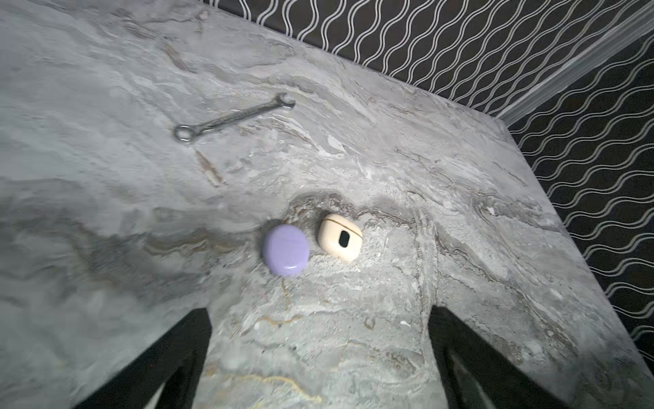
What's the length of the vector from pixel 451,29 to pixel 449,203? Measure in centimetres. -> Best guess: 37.5 centimetres.
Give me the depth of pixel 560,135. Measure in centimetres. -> Approximately 64.6 centimetres.
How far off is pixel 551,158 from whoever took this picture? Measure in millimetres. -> 660 millimetres from the camera.
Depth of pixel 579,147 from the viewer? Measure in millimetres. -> Close to 611 millimetres.
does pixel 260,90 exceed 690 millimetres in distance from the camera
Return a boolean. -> false
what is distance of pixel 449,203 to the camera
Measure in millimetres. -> Maybe 418 millimetres.
